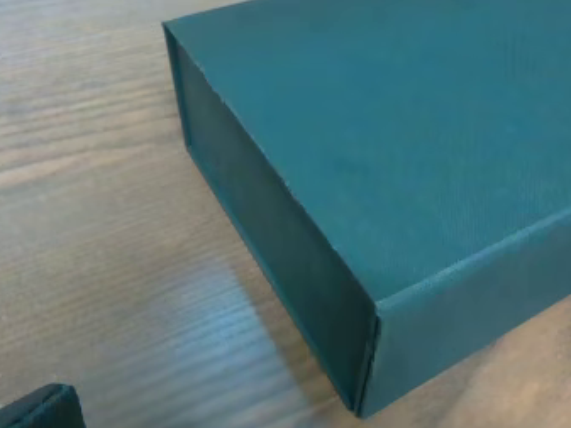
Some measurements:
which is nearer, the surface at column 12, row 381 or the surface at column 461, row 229 the surface at column 461, row 229
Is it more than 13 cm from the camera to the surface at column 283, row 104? yep
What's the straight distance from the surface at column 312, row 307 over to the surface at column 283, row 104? around 8.1 cm
